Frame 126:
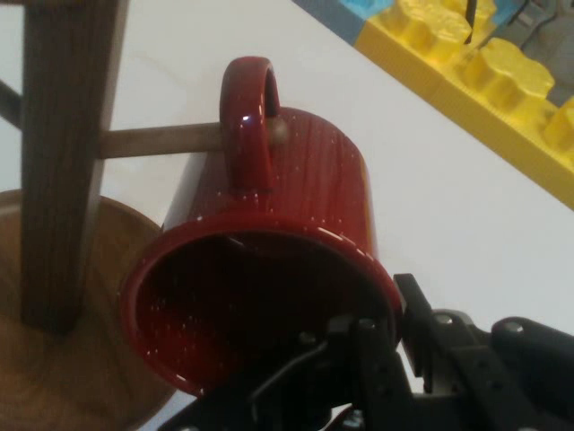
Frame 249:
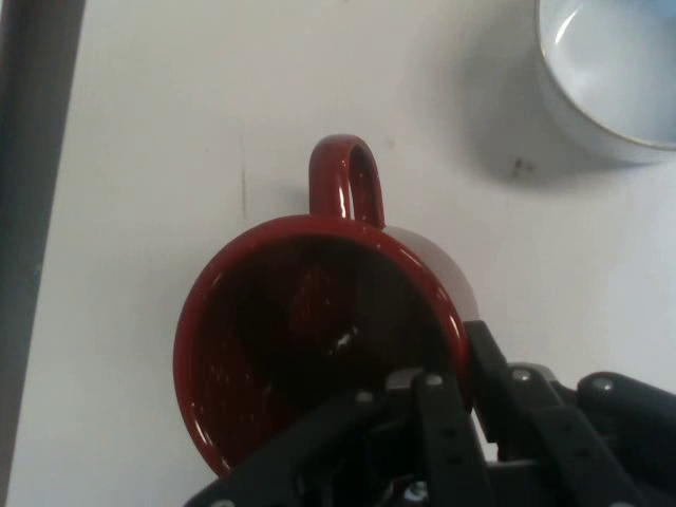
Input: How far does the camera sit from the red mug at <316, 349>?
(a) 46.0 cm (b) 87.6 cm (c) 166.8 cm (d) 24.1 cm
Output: d
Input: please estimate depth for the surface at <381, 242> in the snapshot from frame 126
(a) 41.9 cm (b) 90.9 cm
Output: a
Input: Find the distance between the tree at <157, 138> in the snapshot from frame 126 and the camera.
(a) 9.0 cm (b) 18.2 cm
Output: b
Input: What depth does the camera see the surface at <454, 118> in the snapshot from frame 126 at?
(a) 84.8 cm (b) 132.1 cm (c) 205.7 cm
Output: a
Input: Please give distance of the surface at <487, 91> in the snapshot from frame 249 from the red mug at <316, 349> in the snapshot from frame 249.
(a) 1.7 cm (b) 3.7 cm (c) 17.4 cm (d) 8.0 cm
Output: c
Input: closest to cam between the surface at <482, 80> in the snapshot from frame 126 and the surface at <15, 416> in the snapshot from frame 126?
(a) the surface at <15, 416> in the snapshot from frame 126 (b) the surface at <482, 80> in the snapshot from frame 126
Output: a
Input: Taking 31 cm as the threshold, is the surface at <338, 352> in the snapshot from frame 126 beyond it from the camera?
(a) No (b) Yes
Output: a
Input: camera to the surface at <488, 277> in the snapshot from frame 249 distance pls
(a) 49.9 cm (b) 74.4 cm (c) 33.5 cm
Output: c
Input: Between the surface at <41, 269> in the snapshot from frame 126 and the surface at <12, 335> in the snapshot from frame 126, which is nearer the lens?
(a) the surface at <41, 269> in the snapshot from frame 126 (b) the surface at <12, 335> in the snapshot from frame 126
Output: a
